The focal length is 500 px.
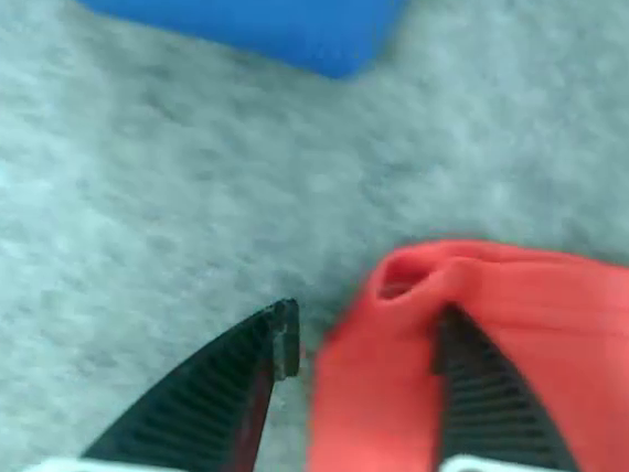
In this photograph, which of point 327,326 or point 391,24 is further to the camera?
point 327,326

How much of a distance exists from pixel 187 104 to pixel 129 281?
0.042 meters

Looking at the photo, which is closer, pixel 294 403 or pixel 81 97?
pixel 81 97

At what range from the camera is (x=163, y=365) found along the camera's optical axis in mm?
121

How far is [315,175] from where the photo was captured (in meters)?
0.104

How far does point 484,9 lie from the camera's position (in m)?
0.091

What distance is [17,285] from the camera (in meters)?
0.113

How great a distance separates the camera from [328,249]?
0.362 ft

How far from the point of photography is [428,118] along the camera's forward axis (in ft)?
0.327

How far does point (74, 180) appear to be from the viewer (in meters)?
0.104

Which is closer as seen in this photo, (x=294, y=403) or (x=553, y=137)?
(x=553, y=137)

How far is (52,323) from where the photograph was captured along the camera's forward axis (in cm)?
11.7

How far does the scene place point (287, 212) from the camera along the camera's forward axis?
0.107 meters

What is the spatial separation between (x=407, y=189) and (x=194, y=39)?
51mm

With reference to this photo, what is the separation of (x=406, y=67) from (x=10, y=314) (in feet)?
0.335

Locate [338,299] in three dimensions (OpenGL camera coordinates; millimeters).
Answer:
(5, -15, -115)

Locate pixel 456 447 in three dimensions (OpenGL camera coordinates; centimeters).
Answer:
(2.4, -3.6, -8.5)

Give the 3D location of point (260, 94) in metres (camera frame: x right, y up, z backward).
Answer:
(-0.010, 0.028, -0.098)

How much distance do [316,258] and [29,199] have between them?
0.200 feet

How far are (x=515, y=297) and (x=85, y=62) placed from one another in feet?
0.330

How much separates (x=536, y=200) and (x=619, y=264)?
0.084 feet
